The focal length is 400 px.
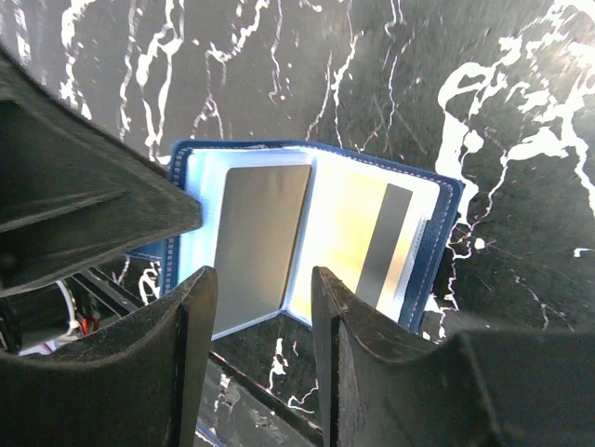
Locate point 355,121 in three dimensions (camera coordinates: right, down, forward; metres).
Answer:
(0.028, -0.050, 0.198)

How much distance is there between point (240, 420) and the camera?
29.5 centimetres

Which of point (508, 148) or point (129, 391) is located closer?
point (129, 391)

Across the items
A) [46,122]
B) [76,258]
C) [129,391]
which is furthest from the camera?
[76,258]

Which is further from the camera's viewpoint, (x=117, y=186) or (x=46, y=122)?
(x=117, y=186)

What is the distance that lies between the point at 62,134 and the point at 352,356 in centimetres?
11.8

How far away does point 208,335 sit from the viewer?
0.427 feet

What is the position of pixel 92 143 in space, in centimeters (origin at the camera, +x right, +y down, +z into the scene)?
(-7.0, -2.7, 13.5)

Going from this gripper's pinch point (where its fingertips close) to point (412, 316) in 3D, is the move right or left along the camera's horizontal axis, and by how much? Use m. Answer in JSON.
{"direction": "right", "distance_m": 0.068}

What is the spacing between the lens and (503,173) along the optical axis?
0.546 feet

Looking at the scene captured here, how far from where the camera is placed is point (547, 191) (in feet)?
0.522

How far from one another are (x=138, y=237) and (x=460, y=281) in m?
0.141

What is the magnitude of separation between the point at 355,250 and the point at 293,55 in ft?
0.348

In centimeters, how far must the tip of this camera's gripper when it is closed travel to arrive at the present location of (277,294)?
7.7

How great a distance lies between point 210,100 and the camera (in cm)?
25.0

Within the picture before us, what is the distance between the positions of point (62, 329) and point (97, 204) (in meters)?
0.302

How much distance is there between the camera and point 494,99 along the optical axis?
164mm

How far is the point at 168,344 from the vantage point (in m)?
0.083

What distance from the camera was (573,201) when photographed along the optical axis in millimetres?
155

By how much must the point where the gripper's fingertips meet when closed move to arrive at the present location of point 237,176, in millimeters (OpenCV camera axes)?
(-12, -39, 25)

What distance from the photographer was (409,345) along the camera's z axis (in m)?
0.076

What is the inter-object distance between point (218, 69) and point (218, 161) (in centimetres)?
10.3

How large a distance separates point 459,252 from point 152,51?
23.4cm

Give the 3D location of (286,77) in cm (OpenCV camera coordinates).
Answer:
(-0.6, -7.8, 21.6)

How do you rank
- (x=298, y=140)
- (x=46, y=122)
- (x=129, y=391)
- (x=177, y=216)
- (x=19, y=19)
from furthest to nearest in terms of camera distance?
(x=19, y=19)
(x=298, y=140)
(x=177, y=216)
(x=46, y=122)
(x=129, y=391)

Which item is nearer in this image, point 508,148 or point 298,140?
point 508,148

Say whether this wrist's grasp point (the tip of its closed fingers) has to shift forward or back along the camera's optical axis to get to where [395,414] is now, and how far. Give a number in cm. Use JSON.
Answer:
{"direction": "back", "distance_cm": 9.4}
